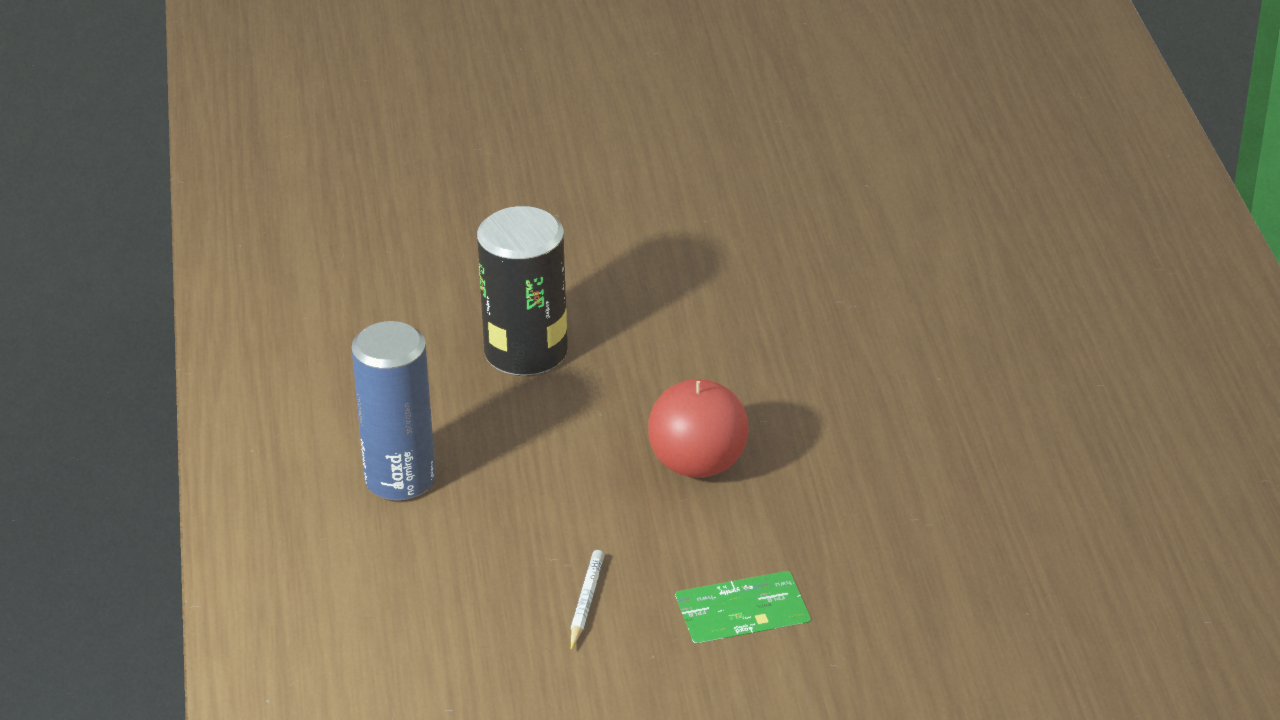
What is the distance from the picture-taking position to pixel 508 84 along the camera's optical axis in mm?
2474

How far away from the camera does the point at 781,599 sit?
1942 mm

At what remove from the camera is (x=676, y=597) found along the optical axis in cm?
194.5

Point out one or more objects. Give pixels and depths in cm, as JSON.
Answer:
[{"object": "pencil", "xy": [586, 595], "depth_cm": 193.7}, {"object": "can", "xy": [394, 410], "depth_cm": 197.1}]

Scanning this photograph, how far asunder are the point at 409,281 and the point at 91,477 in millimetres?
1269

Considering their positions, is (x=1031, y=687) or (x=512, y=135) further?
(x=512, y=135)

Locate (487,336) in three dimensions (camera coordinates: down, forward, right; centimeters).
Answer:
(-1.8, 213.6, -11.9)

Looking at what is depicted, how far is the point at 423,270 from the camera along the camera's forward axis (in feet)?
7.397

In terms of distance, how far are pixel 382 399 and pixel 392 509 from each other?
10.1cm

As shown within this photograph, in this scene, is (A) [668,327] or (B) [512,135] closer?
(A) [668,327]

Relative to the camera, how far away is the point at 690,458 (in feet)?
6.591

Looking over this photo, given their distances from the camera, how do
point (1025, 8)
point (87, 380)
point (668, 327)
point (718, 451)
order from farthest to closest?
point (87, 380) > point (1025, 8) > point (668, 327) > point (718, 451)

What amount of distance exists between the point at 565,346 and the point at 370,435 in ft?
0.721

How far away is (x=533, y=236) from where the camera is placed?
208.2cm

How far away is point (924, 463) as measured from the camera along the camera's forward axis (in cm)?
205.7

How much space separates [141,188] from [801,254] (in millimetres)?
1830

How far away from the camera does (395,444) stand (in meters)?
1.991

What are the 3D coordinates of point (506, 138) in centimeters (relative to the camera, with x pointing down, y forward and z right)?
(-19.5, 240.5, -11.7)
